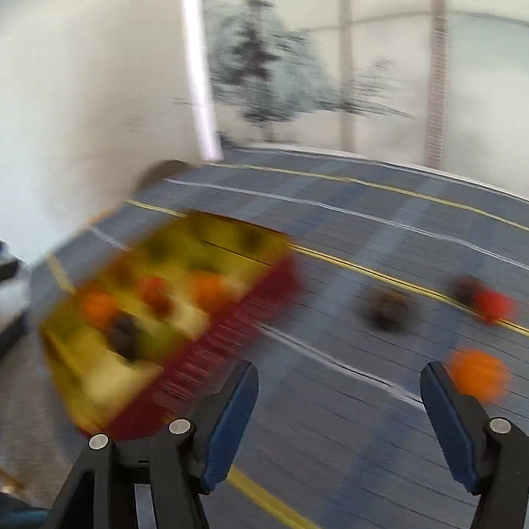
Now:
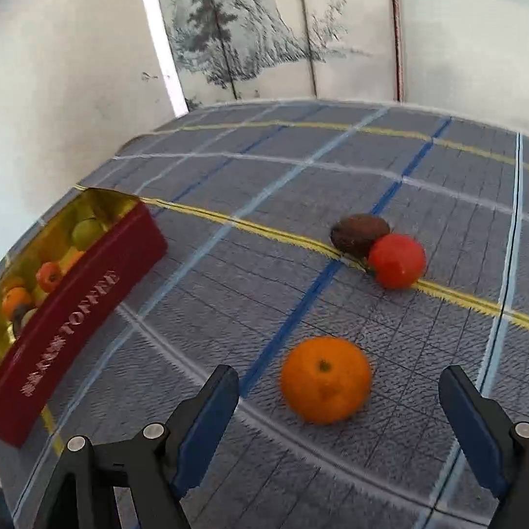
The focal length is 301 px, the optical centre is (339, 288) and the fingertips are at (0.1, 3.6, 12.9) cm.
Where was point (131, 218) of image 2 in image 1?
[281, 253]
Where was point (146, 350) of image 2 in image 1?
[329, 371]
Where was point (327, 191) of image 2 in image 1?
[426, 253]
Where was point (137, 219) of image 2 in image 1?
[285, 255]
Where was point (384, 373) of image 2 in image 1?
[513, 381]
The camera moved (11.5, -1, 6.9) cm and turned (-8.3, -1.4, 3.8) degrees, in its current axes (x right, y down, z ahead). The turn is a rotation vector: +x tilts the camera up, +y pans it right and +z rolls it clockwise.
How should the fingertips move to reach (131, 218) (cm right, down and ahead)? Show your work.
In image 1: (281, 253)
Lens distortion: too large to triangulate
Estimated depth ≈ 17.6 cm
Right of the camera ≈ -15.1 cm
Down from the camera ≈ -5.1 cm
From the fingertips = (right, down, depth) - fingertips = (-15.1, -5.1, 17.6) - (0.1, 3.6, 12.9) = (-15.2, -8.7, 4.7) cm
Between the fingers? no
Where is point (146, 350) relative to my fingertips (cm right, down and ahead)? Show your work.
In image 1: (329, 371)
Lens distortion: too large to triangulate
Estimated depth ≈ 15.5 cm
Right of the camera ≈ -11.9 cm
Down from the camera ≈ 3.8 cm
From the fingertips = (right, down, depth) - fingertips = (-11.9, 3.8, 15.5) - (0.1, 3.6, 12.9) = (-12.0, 0.2, 2.6) cm
Between the fingers? no
